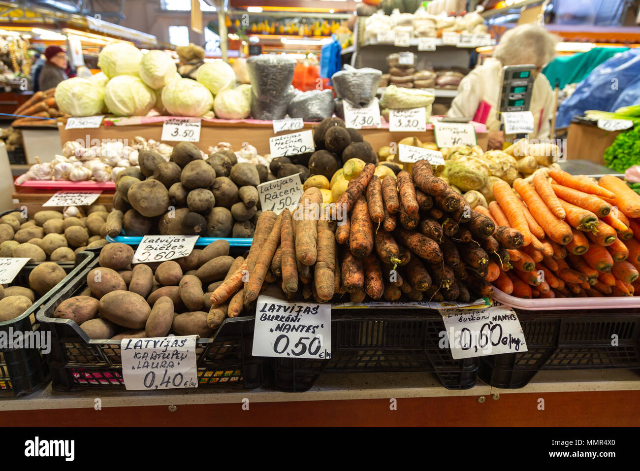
- max dimension of the price label holder at 483,332: 156 millimeters
- est. distance the price label holder at 483,332 to the black plastic crate at 108,359: 742 millimeters
